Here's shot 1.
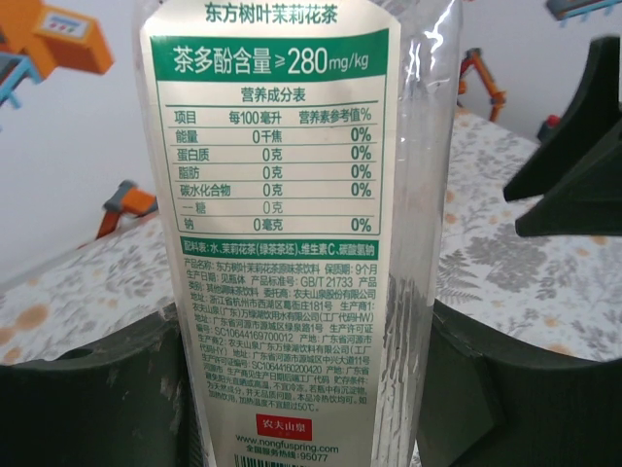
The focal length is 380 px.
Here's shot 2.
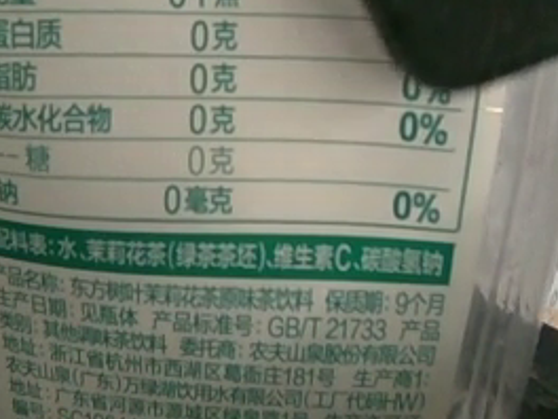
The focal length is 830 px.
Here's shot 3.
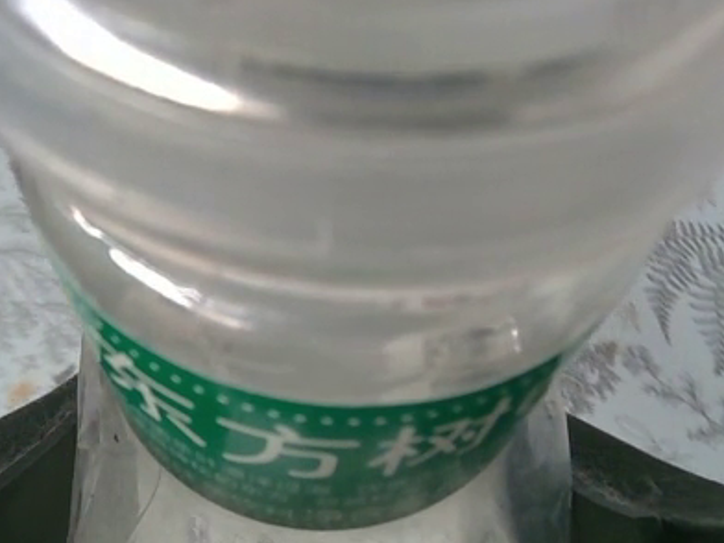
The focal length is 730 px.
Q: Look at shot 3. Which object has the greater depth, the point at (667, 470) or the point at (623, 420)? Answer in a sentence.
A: That's the point at (623, 420).
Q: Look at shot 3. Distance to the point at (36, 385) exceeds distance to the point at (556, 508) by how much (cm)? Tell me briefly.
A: 35.4 centimeters.
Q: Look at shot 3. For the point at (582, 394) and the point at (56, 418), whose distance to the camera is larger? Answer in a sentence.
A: The farther one is the point at (582, 394).
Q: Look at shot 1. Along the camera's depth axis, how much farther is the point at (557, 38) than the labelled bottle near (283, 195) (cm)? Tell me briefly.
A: 61.9 centimeters behind.
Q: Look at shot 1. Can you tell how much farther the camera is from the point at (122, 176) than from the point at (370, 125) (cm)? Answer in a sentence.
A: The point at (122, 176) is farther by 54.7 centimeters.
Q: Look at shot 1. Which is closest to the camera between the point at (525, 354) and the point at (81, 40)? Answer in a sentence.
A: The nearer one is the point at (525, 354).
